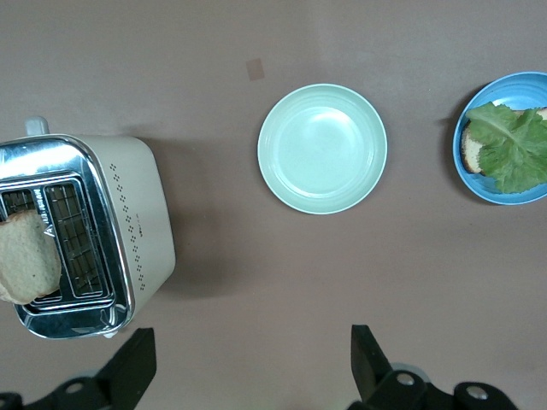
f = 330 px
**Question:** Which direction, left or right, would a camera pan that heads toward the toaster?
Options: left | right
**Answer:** left

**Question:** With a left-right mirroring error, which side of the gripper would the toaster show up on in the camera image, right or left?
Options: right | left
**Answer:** right

